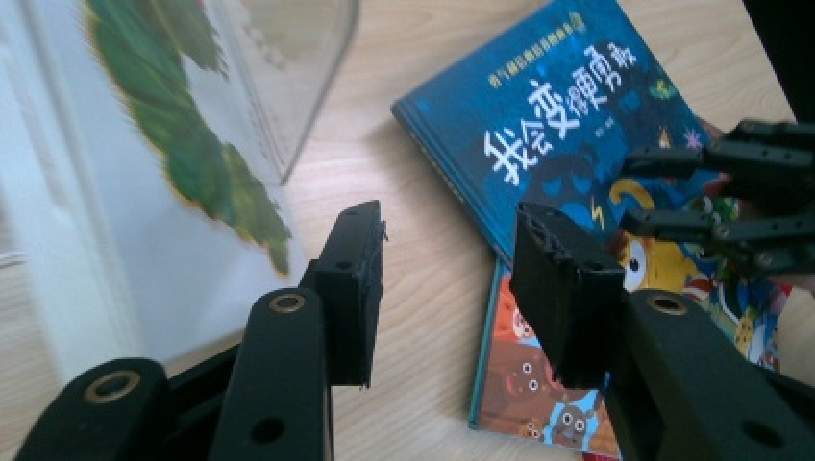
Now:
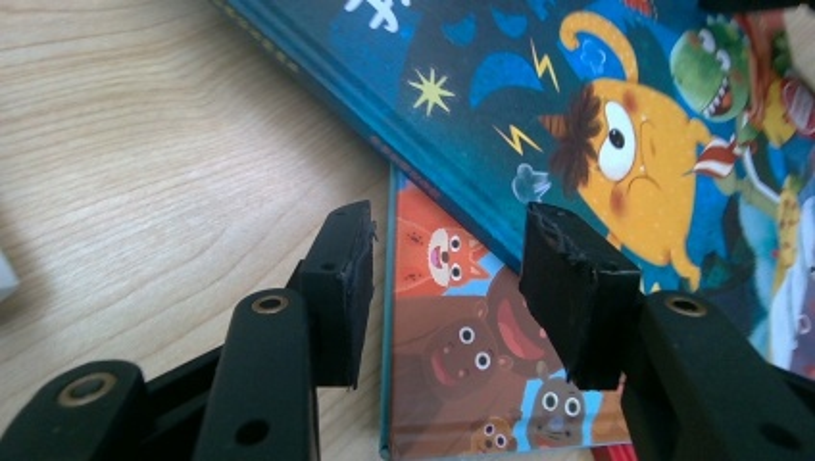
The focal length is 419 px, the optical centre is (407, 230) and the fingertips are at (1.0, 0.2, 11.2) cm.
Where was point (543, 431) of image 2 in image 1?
[560, 435]
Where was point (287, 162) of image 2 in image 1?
[438, 244]
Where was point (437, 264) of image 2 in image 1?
[517, 323]
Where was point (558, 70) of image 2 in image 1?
[605, 216]
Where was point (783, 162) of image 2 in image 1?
[747, 295]
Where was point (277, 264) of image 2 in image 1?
[425, 304]
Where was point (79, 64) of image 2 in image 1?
[342, 172]
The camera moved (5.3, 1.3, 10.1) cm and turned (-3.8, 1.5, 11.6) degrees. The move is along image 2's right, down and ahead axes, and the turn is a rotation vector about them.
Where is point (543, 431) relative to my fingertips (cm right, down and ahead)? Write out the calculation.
Match in image 1: (560, 435)
Lens distortion: small
Without the rotation = (560, 435) rotated by (3.8, -1.5, -11.6) degrees = (578, 368)
Shift in y = 368 - 431 = -63 px
Pixels from centre = 368 - 230 = 138 px
Depth = (focal length · move down - pixels from centre · move ahead) / shift = (419 · 1.3 - 138 · 10.1) / (-63) = (544.7 - 1393.8) / (-63) = -849.1 / (-63) = 13.5 cm
Right of the camera = (x - centre x) · depth / focal length = (543 - 407) · 13.5 / 419 = 4.4 cm
Down from the camera = (y - centre y) · depth / focal length = (431 - 230) · 13.5 / 419 = 6.5 cm
From the fingertips = (right, down, depth) - fingertips = (4.4, 6.5, 13.5) - (1.0, 0.2, 11.2) = (3.4, 6.3, 2.3) cm
If I closed now, would that point be between the fingertips? no
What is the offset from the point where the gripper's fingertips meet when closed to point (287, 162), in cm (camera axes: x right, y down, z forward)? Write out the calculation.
Match in image 1: (438, 244)
Lens distortion: small
Without the rotation = (438, 244) rotated by (3.8, -1.5, -11.6) degrees = (426, 211)
Shift in x = 426 - 287 = 139 px
Pixels from centre = 426 - 407 = 19 px
Depth = (focal length · move right - pixels from centre · move ahead) / shift = (419 · 5.3 - 19 · 10.1) / 139 = (2220.7 - 191.9) / 139 = 2028.8 / 139 = 14.6 cm
Right of the camera = (x - centre x) · depth / focal length = (287 - 407) · 14.6 / 419 = -4.2 cm
Down from the camera = (y - centre y) · depth / focal length = (162 - 230) · 14.6 / 419 = -2.4 cm
From the fingertips = (right, down, depth) - fingertips = (-4.2, -2.4, 14.6) - (1.0, 0.2, 11.2) = (-5.2, -2.6, 3.4) cm
If I closed now, would that point be between the fingertips? no
